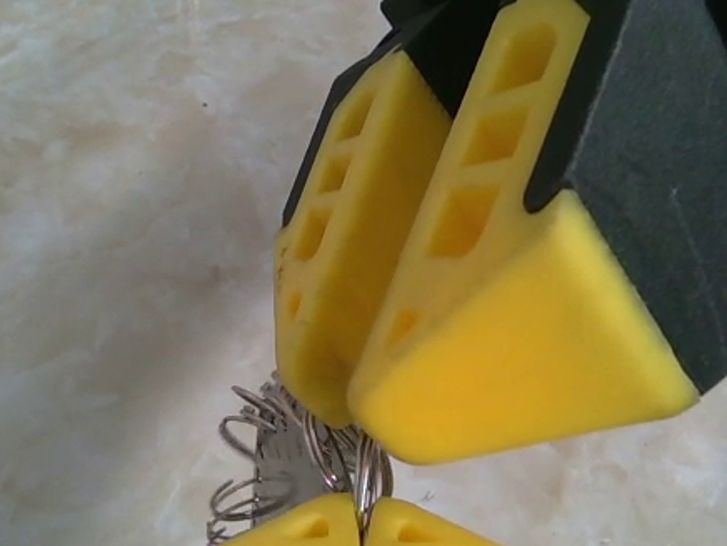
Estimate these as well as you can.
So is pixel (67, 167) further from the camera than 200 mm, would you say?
yes

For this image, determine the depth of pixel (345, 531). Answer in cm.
around 8 cm

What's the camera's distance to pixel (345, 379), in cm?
around 11 cm

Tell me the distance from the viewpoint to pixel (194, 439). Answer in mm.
around 284 mm

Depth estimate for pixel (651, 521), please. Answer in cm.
around 29 cm

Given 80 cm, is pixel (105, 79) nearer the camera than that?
yes

